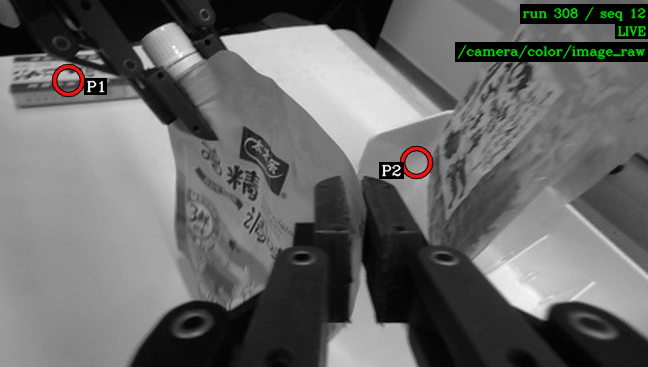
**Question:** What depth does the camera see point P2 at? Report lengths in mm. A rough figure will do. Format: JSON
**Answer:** {"result_mm": 377}

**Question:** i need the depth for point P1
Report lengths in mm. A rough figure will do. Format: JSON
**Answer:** {"result_mm": 357}

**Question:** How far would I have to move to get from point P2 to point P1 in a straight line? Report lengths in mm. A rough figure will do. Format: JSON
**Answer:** {"result_mm": 393}

